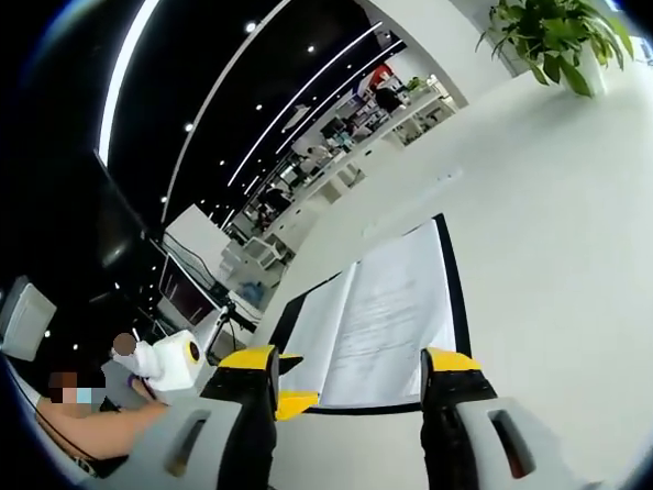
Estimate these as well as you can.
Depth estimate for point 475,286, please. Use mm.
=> I'd say 221 millimetres.
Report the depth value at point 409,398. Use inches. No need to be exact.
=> It's roughly 7 inches from the lens.
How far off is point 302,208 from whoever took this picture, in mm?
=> Its depth is about 2808 millimetres.
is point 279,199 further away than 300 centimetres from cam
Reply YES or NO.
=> YES
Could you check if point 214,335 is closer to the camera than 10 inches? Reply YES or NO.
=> NO
